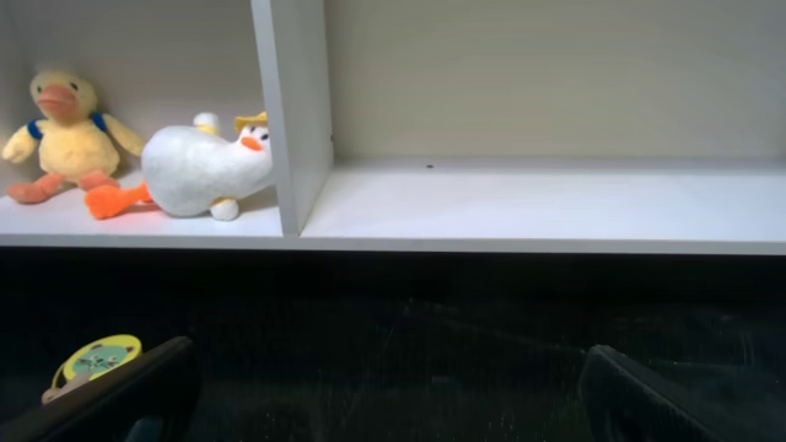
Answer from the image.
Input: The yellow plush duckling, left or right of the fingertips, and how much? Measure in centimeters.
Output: 31.2 centimetres to the left
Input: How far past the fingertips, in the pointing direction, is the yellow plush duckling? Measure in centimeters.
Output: 29.8 centimetres
